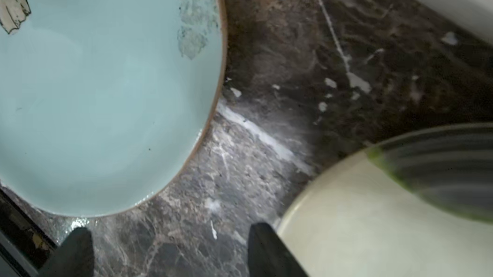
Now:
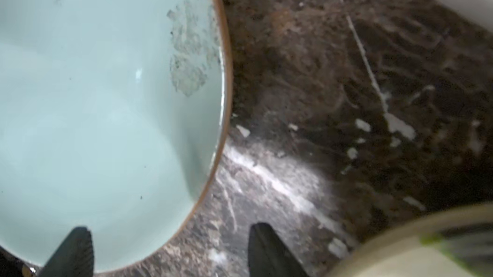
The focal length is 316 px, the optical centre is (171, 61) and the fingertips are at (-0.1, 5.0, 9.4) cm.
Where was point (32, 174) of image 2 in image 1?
[53, 136]
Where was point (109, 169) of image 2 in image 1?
[122, 128]
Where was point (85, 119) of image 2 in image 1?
[103, 85]
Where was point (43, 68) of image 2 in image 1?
[68, 43]
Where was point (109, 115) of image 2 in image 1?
[125, 80]
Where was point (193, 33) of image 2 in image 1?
[197, 7]
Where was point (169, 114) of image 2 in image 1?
[174, 75]
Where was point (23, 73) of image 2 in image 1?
[50, 48]
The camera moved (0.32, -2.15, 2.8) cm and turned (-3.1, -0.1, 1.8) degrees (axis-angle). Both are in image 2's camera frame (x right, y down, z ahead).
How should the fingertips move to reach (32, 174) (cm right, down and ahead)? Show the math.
Same point in image 1: (53, 136)
Lens distortion: small
With the camera's turn undone = (53, 136) rotated by (3.1, 0.1, -1.8) degrees = (57, 122)
Shift in y = 122 - 174 = -52 px
Pixels from centre = 122 - 61 = 61 px
Depth = (focal length * move down - pixels from centre * move ahead) / shift = (316 * (-2.15) - 61 * 2.8) / (-52) = (-679.4 - 170.8) / (-52) = -850.2 / (-52) = 16.4 cm
Right of the camera ~ -7.2 cm
Down from the camera ~ 5.4 cm
Offset = (right, down, depth) - fingertips = (-7.2, 5.4, 16.4) - (-0.1, 5.0, 9.4) = (-7.1, 0.4, 7.0) cm
Between the fingers? no
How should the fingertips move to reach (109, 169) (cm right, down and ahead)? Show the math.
Same point in image 1: (122, 128)
Lens distortion: small
With the camera's turn undone = (122, 128) rotated by (3.1, 0.1, -1.8) degrees = (125, 112)
Shift in y = 112 - 169 = -57 px
Pixels from centre = 112 - 61 = 51 px
Depth = (focal length * move down - pixels from centre * move ahead) / shift = (316 * (-2.15) - 51 * 2.8) / (-57) = (-679.4 - 142.8) / (-57) = -822.2 / (-57) = 14.4 cm
Right of the camera ~ -2.9 cm
Down from the camera ~ 4.6 cm
Offset = (right, down, depth) - fingertips = (-2.9, 4.6, 14.4) - (-0.1, 5.0, 9.4) = (-2.8, -0.4, 5.0) cm
Between the fingers? no
